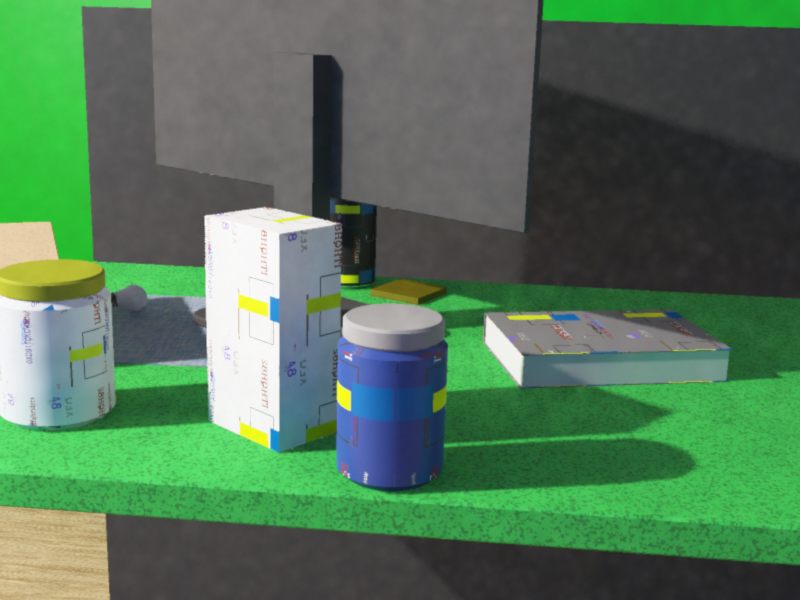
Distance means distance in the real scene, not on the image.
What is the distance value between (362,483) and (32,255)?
16.84 inches

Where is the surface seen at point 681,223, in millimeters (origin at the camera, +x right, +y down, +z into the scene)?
(397, -108, 1495)

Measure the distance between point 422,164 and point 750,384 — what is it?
36.5 cm

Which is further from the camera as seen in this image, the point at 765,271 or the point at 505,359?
the point at 765,271

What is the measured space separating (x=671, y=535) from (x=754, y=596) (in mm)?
1028

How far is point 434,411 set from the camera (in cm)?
73.3

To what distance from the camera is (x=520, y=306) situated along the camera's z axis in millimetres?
1222

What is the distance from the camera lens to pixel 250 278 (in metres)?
0.785

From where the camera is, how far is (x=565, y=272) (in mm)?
1530

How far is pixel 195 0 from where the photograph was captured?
3.735 ft

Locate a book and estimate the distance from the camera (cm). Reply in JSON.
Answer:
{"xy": [603, 348], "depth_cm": 96.9}

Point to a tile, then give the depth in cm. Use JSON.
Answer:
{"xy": [408, 291], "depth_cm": 124.1}

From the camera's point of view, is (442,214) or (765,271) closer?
(442,214)

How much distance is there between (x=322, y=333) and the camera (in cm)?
80.5

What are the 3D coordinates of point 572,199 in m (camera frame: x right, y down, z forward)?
(0.244, -0.142, 1.502)

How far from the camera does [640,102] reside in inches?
57.40

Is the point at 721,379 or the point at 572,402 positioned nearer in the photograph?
the point at 572,402

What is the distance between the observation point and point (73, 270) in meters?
0.836

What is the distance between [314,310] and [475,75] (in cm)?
26.7
